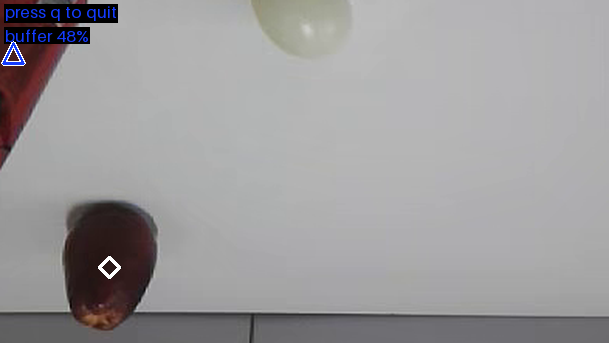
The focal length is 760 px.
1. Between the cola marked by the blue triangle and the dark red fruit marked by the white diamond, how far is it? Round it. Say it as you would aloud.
nine inches
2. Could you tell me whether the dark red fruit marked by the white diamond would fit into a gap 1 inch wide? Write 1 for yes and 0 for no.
0
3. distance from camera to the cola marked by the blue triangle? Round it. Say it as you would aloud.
thirteen inches
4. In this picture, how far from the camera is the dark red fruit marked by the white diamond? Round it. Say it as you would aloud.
twenty inches
